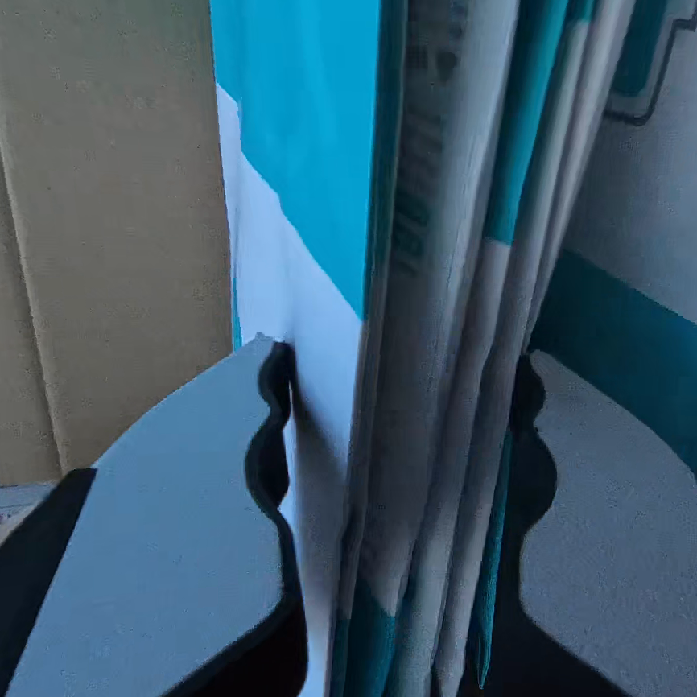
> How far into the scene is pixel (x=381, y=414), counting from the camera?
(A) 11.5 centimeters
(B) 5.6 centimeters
(A) 11.5 centimeters
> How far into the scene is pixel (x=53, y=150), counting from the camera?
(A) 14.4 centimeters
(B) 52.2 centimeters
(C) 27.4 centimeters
(C) 27.4 centimeters
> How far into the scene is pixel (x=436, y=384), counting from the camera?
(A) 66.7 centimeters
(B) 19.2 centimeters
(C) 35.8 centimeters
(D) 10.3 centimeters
(D) 10.3 centimeters
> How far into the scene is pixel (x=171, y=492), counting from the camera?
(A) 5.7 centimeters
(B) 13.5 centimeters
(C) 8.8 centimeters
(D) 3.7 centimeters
(C) 8.8 centimeters
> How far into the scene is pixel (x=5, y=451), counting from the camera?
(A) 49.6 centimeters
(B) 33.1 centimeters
(B) 33.1 centimeters
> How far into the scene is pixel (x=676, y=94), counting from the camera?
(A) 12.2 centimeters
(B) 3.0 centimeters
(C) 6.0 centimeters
(A) 12.2 centimeters
